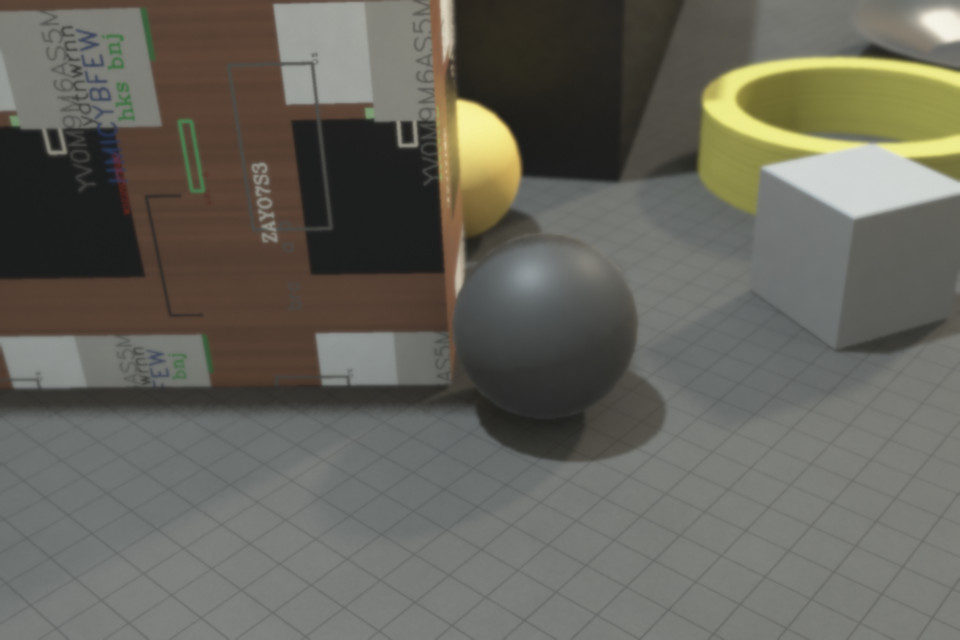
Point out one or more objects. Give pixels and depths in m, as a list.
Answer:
- block (856, 243): 0.244 m

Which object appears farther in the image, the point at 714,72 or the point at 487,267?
the point at 714,72

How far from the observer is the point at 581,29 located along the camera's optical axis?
13.03 inches

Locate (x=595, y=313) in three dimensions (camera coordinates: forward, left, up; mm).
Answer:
(216, -23, 1)

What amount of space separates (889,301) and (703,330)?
1.73 inches

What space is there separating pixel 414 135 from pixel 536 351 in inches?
1.99

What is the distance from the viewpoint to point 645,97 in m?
0.409

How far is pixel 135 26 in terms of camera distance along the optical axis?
212 mm

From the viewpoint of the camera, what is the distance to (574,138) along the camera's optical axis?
0.349 m

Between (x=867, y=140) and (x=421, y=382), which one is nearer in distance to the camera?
(x=421, y=382)

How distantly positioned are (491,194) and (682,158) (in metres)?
0.098

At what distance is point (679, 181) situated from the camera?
0.352 m

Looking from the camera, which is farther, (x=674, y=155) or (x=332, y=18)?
(x=674, y=155)

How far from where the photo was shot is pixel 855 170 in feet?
0.866

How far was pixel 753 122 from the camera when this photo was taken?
1.075ft

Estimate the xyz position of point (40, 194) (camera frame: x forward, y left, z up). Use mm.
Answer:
(230, 93, 27)

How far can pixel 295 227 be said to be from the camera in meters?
0.232

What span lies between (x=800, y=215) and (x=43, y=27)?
17.1 cm
